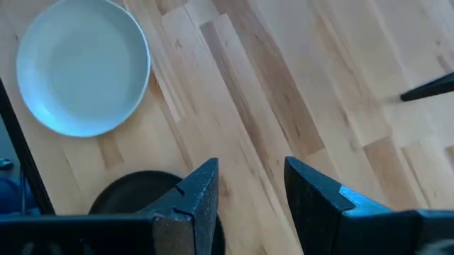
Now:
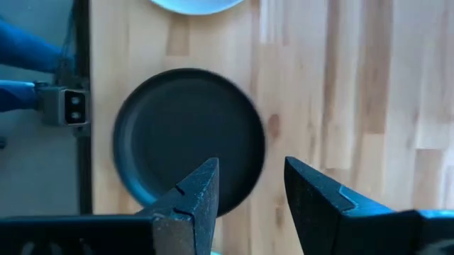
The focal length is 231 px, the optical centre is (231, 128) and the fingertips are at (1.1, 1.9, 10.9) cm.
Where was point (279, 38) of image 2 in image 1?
[189, 109]
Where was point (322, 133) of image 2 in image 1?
[266, 172]
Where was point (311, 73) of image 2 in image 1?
[231, 125]
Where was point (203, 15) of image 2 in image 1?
[120, 123]
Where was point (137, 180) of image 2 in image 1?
out of view
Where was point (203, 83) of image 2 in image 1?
[147, 182]
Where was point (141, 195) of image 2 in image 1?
out of view
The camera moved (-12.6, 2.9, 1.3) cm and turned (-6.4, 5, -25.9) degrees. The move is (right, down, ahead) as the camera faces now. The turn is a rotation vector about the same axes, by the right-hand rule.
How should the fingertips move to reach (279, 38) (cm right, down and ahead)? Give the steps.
Match in image 1: (189, 109)
Lens distortion: small
Corrected for the turn = (189, 109) rotated by (6.4, -5, 25.9) degrees = (186, 61)
Disparity in x = 186 - 279 = -93 px
Pixels from centre = 186 - 231 = -45 px
Depth = (focal length * move right - pixels from centre * move ahead) / disparity = (231 * (-12.6) - (-45) * 1.3) / (-93) = (-2910.6 - (-58.5)) / (-93) = -2852.1 / (-93) = 30.7 cm
Right of the camera = (x - centre x) * depth / focal length = (279 - 231) * 30.7 / 231 = 6.4 cm
Down from the camera = (y - centre y) * depth / focal length = (38 - 128) * 30.7 / 231 = -12.0 cm
From the fingertips = (right, down, depth) - fingertips = (6.4, -12.0, 30.7) - (1.1, 1.9, 10.9) = (5.3, -13.9, 19.8) cm
If I closed now, would that point be between the fingertips? no
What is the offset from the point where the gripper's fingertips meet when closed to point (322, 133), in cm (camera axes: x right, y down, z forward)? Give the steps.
Match in image 1: (266, 172)
Lens distortion: small
Corrected for the turn = (266, 172) rotated by (6.4, -5, 25.9) degrees = (229, 152)
Disparity in x = 229 - 322 = -93 px
Pixels from centre = 229 - 231 = -2 px
Depth = (focal length * move right - pixels from centre * move ahead) / disparity = (231 * (-12.6) - (-2) * 1.3) / (-93) = (-2910.6 - (-2.6)) / (-93) = -2908 / (-93) = 31.3 cm
Right of the camera ≈ 12.5 cm
Down from the camera ≈ 0.7 cm
From the fingertips = (right, down, depth) - fingertips = (12.5, 0.7, 31.3) - (1.1, 1.9, 10.9) = (11.4, -1.2, 20.4) cm
If I closed now, would that point be between the fingertips? no
